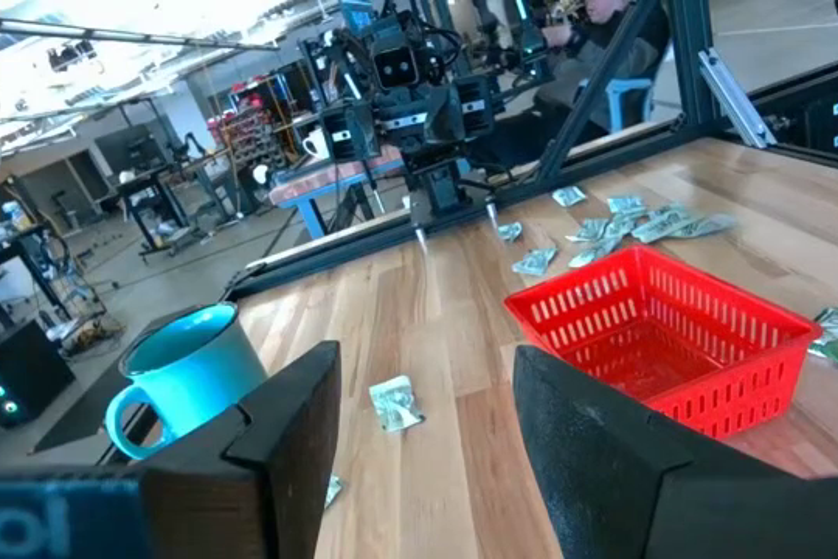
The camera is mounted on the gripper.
Q1. Swiping the teal mug toward the gripper: left or right, from the camera's view?
A1. right

Q2. Should a planner that only sees the left half of the picture be able to grasp the teal mug?
A2. yes

